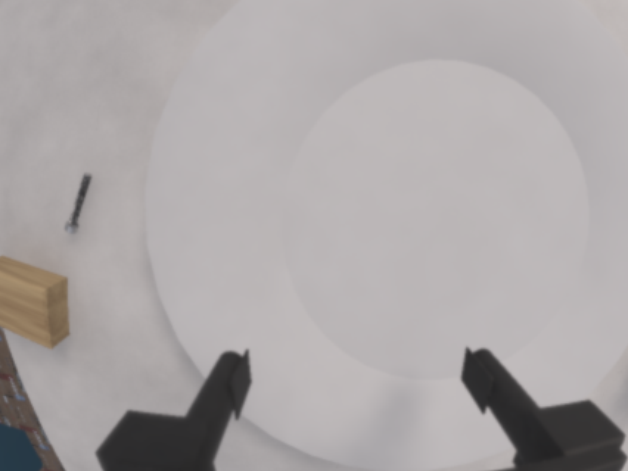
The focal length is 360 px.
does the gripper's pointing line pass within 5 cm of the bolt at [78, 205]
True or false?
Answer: False
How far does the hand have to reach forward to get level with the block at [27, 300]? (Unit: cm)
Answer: Looks like 1.4 cm.
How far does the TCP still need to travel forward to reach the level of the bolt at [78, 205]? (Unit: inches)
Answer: 1.0 in more.
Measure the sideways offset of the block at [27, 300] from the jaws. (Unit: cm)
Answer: Estimate: 14.0 cm left.
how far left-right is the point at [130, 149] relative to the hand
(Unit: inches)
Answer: 3.4 in left or so.
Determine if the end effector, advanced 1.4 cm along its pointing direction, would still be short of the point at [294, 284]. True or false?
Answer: True
